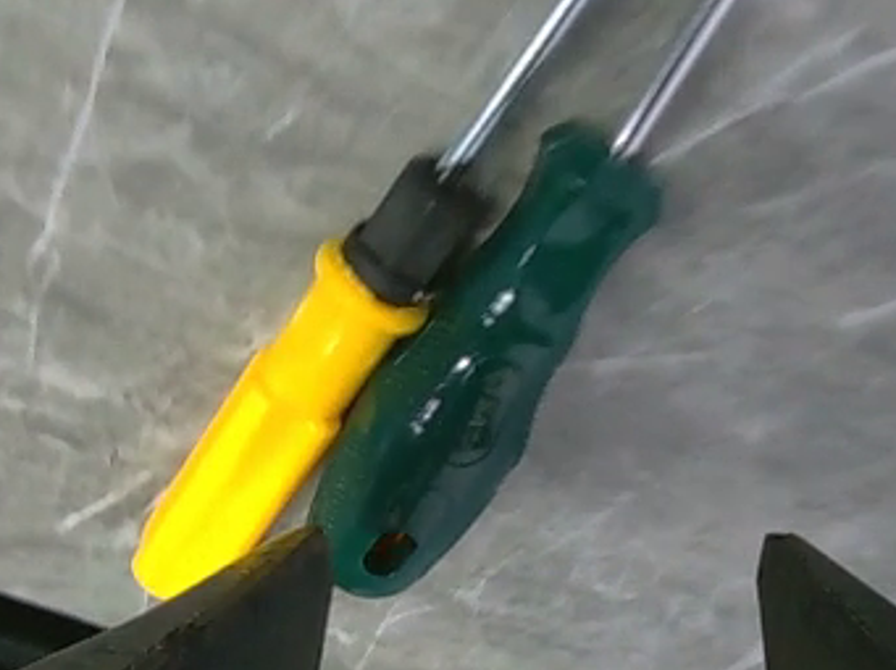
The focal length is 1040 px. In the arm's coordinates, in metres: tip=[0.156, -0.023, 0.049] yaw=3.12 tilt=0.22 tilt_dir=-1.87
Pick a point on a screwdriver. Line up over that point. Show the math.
Screwdriver: at (434, 434)
Where the gripper would land: (535, 450)
Error right in the picture ≈ -0.015 m
Error up in the picture ≈ 0.009 m
Picture right, in the arm's axes = (cos(yaw), sin(yaw)) = (cos(3.12), sin(3.12)) = (-1.000, 0.022)
Picture up, in the arm's axes = (-sin(yaw), cos(yaw)) = (-0.022, -1.000)
Move = error right × picture right + error up × picture up = -0.015 × (-1.000, 0.022) + 0.009 × (-0.022, -1.000) = (0.015, -0.009) m
New position = tip + move = (0.156, -0.023) + (0.015, -0.009) = (0.171, -0.032) m
Length of the move = √(0.015² + (-0.009)²) = 0.017 m
Lined up before the move (within 0.02 m)? 0.017 < 0.02, so yes
